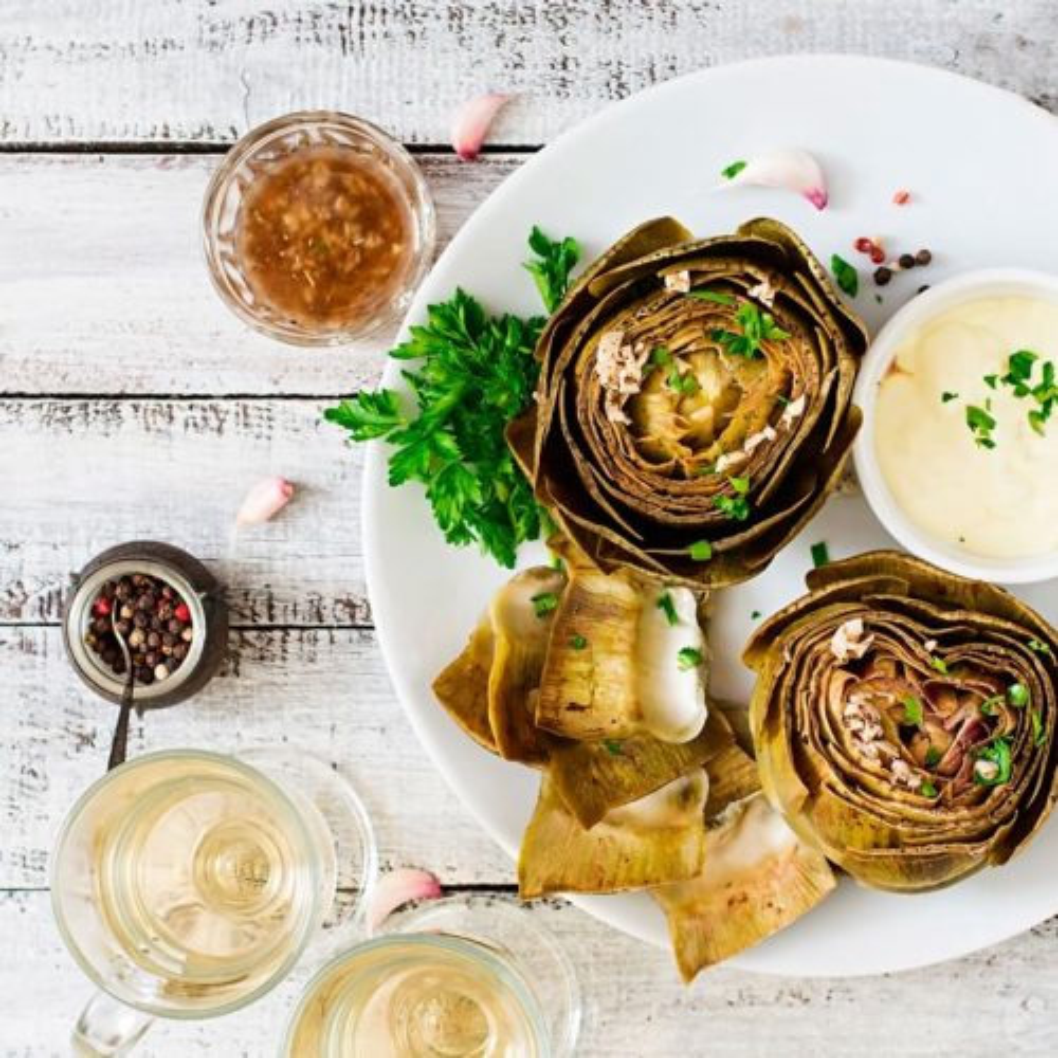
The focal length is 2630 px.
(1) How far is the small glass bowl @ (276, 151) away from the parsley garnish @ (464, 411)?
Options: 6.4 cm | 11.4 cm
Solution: 11.4 cm
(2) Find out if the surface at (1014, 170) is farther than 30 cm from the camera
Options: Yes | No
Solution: Yes
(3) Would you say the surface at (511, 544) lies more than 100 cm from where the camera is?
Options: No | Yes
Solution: No
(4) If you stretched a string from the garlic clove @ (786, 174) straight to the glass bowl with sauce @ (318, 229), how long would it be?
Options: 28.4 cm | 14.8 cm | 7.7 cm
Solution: 14.8 cm
